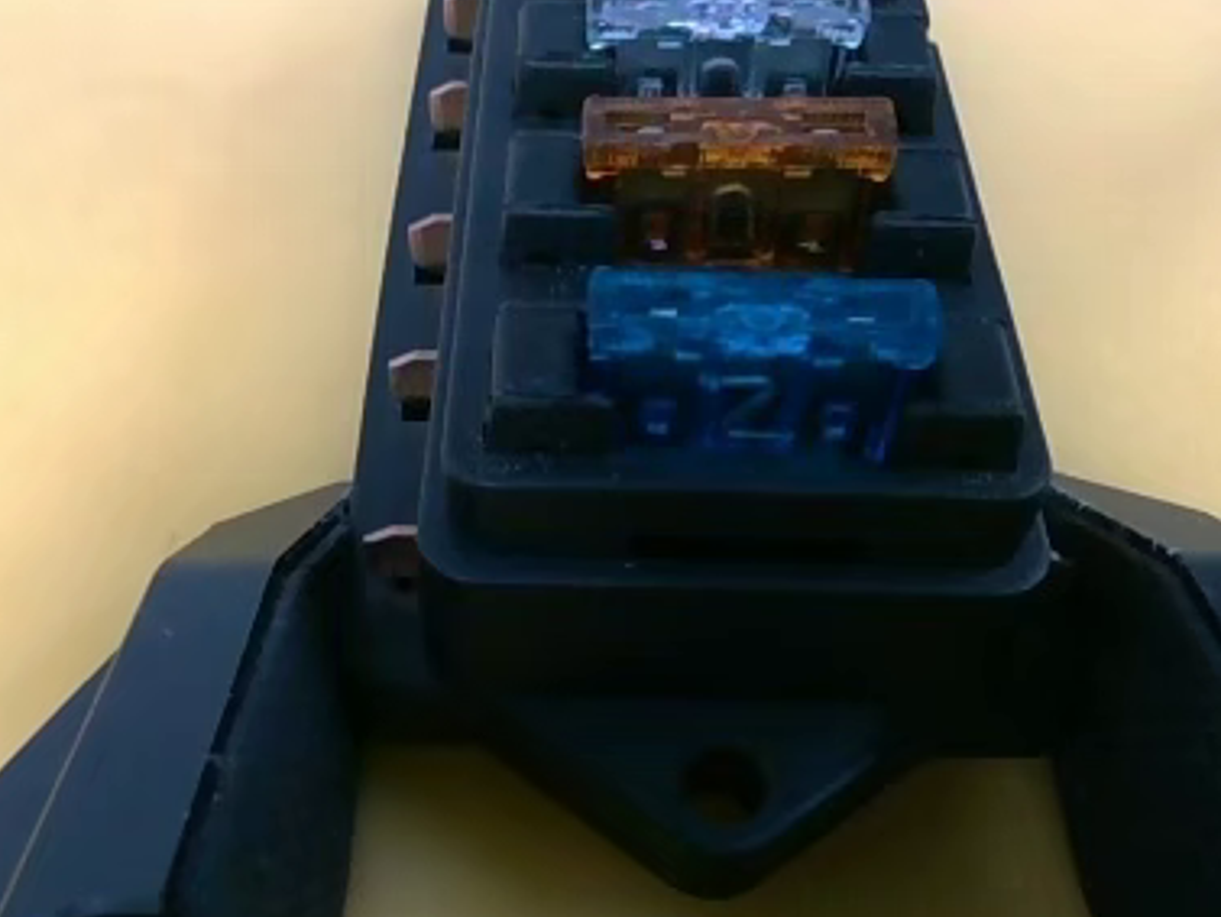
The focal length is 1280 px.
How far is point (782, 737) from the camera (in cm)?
8.0
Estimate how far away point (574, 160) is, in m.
0.093
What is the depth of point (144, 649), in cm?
6.9
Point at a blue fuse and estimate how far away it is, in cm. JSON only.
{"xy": [714, 358], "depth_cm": 7.4}
